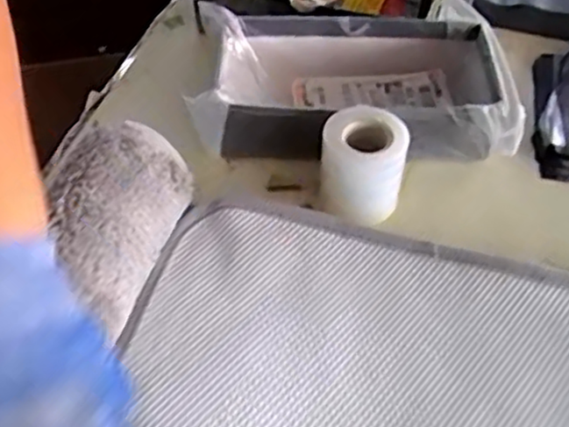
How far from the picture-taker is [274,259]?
1.546 feet

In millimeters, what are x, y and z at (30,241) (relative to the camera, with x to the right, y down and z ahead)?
(-122, 13, 334)

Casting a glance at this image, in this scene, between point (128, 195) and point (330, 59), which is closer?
point (128, 195)

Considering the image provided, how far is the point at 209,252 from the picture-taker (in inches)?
18.48

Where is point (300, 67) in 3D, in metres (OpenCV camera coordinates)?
(0.013, -0.124, 0.591)

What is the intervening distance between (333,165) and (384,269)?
0.262 feet

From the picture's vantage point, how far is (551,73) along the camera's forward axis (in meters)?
0.602

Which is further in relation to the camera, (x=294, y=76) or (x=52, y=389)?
(x=294, y=76)

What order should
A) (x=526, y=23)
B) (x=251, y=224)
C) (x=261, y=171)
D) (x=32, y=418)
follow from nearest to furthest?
1. (x=32, y=418)
2. (x=251, y=224)
3. (x=261, y=171)
4. (x=526, y=23)

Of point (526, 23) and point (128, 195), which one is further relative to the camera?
point (526, 23)

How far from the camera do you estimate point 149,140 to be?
1.514 ft

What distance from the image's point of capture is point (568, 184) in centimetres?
52.7

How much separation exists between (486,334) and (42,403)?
0.278m

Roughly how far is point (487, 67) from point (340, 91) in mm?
120

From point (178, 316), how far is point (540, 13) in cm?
43.4

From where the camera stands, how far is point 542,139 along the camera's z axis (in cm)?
54.3

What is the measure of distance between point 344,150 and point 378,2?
0.789 feet

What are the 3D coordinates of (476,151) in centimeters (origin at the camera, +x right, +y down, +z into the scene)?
(14.6, -4.7, 52.6)

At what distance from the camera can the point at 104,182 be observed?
0.430 m

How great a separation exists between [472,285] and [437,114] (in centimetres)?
12.4

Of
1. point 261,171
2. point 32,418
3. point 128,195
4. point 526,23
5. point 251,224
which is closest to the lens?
point 32,418

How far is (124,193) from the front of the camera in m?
0.431

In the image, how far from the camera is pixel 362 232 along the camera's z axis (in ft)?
1.582
